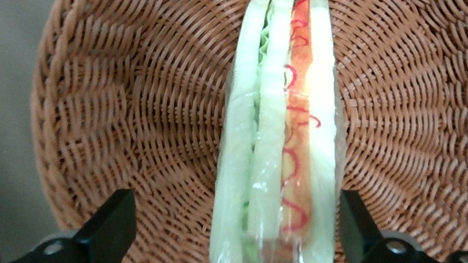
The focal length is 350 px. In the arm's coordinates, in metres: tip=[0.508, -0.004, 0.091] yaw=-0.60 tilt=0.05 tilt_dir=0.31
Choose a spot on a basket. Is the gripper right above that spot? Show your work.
Basket: at (444, 66)
Spot straight below the gripper: (240, 195)
Error right in the picture: about 0.135 m
Error up in the picture: about 0.052 m
Picture right, in the arm's axes = (cos(yaw), sin(yaw)) = (cos(-0.60), sin(-0.60)) = (0.825, -0.565)
Picture up, in the arm's axes = (-sin(yaw), cos(yaw)) = (0.565, 0.825)
Move = error right * picture right + error up * picture up = 0.135 * (0.825, -0.565) + 0.052 * (0.565, 0.825) = (0.141, -0.033) m
Target = tip + move = (0.508, -0.004) + (0.141, -0.033) = (0.649, -0.037) m
Length of the move = sqrt(0.141^2 + (-0.033)^2) = 0.145 m
Lined up (within 0.02 m)? 0.145 >= 0.02, so no
